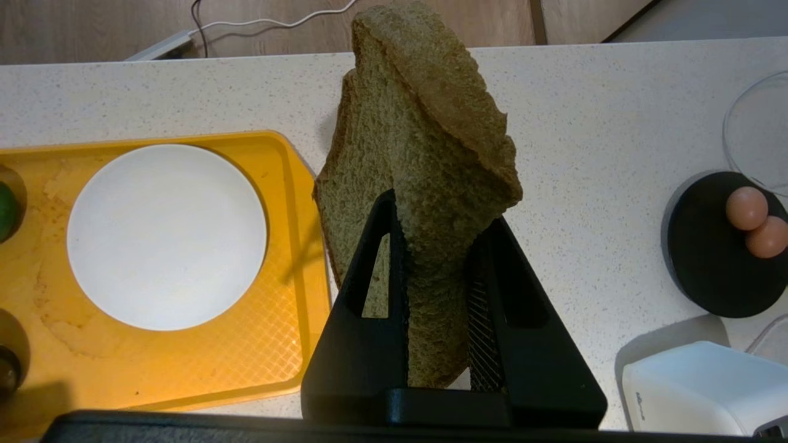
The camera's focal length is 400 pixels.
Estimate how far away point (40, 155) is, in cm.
42.5
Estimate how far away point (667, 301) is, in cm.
51.0
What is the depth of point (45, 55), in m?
1.05
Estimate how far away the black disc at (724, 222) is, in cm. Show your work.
Actual span: about 19.5 cm
Opposite edges: (724, 170), (724, 317)
Span in the image = 317 - 170 = 147 px
Depth = focal length * actual span / span in the image = 400 * 19.5 / 147 = 53.1 cm
